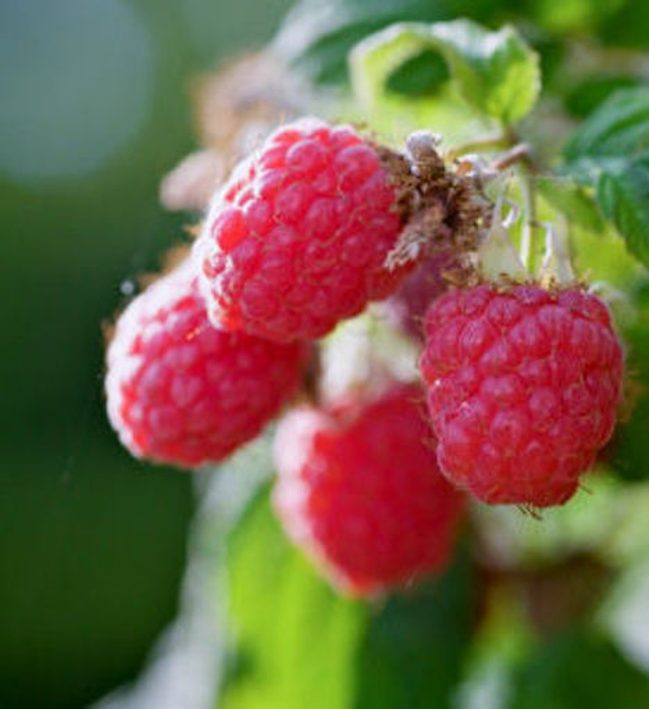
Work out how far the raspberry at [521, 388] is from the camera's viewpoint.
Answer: about 18 cm
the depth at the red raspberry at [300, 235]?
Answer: about 19 cm
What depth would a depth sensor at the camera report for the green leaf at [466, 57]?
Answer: about 22 cm
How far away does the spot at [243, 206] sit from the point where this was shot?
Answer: about 19 cm
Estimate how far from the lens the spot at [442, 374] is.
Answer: about 19 cm
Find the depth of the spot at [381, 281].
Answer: about 20 cm
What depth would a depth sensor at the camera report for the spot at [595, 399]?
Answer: about 18 cm
